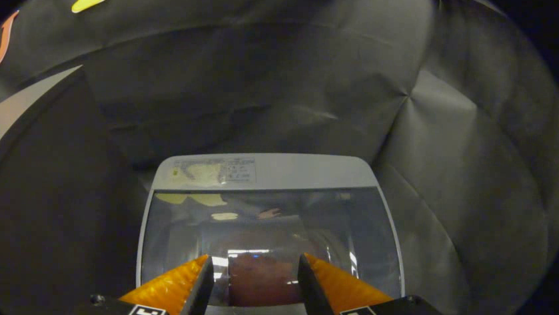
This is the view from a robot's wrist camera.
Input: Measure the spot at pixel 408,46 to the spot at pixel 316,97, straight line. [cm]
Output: 35.9 cm
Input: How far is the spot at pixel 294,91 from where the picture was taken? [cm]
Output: 60.8 cm
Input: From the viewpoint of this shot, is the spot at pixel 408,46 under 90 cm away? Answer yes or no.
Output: yes
